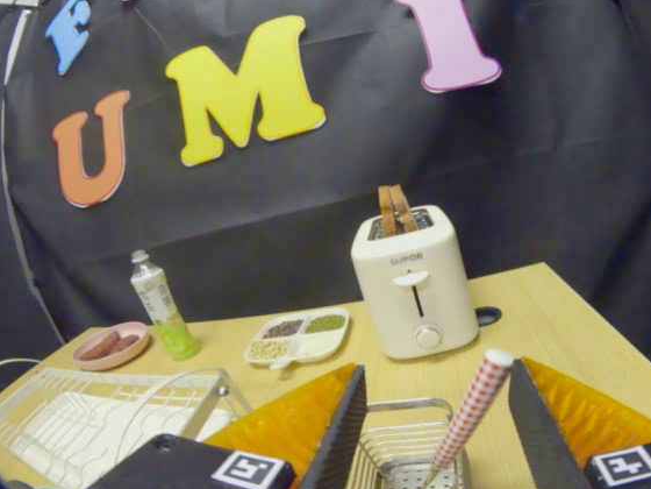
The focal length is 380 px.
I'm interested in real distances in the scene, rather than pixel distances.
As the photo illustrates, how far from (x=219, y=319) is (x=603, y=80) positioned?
1.050m

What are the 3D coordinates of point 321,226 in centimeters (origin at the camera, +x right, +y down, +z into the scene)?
(-0.9, -4.1, 75.7)

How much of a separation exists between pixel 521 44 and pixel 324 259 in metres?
0.654

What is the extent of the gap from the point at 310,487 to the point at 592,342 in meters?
0.376

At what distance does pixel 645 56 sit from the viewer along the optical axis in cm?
45.5

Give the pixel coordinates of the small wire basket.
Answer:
(413,480)

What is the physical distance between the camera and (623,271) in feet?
2.050

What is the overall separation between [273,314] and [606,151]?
787 millimetres

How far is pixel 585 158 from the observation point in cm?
59.5

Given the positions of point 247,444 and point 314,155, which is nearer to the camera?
point 247,444

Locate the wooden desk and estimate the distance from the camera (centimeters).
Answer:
(578, 341), 32.7 centimeters

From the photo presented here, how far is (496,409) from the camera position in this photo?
0.280 meters

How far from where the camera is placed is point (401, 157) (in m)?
0.694

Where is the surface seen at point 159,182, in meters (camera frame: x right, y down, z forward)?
(-0.404, -0.154, 0.815)

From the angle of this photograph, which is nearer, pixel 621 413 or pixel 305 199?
pixel 621 413

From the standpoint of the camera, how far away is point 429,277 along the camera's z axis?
38.7 centimetres

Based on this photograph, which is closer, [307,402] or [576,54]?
[307,402]

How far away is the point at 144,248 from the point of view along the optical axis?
863mm

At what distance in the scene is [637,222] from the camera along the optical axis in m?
0.587
